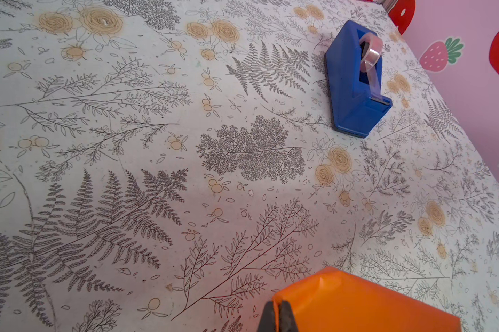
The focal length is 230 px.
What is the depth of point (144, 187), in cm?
21.2
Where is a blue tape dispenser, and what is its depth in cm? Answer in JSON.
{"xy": [356, 81], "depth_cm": 31.5}
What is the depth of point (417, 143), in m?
0.412
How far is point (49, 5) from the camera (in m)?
0.241
